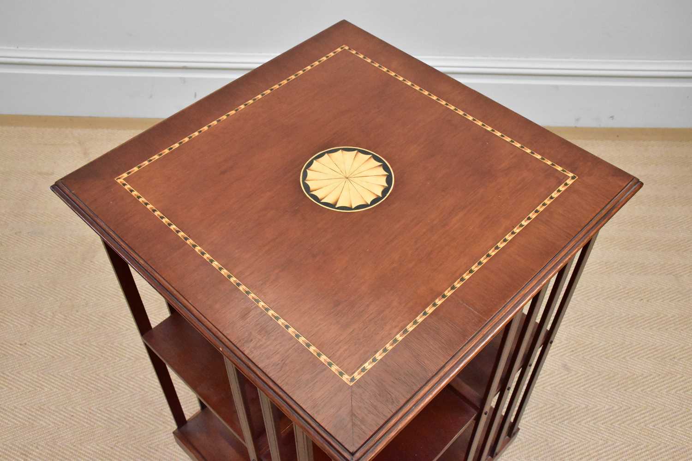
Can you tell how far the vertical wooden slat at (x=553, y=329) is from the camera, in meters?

1.457 meters

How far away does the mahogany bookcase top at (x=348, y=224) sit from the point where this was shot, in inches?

49.7 inches

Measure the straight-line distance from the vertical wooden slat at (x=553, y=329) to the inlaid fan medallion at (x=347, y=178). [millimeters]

369 millimeters

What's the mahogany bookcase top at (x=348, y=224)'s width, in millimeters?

497 millimeters

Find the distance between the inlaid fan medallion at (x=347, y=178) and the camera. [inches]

51.5 inches

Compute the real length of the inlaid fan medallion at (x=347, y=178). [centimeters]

11.1 centimeters

